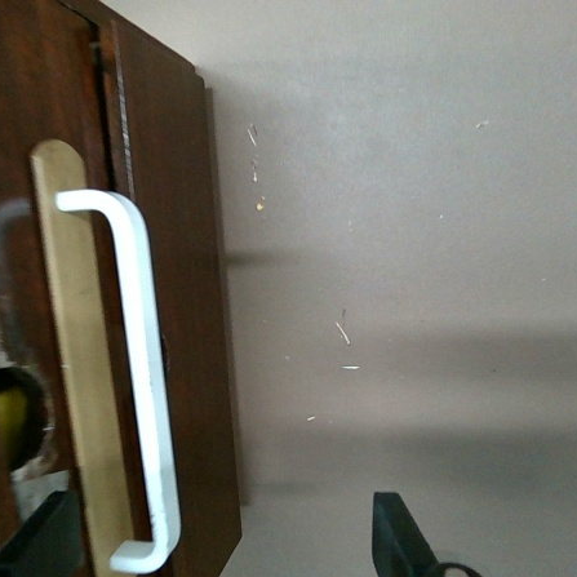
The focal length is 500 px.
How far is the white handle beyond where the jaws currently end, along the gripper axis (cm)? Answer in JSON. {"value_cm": 4.8}
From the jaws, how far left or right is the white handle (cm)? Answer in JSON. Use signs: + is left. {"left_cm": 4.2}
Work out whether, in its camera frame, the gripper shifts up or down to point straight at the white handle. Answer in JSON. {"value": "down"}
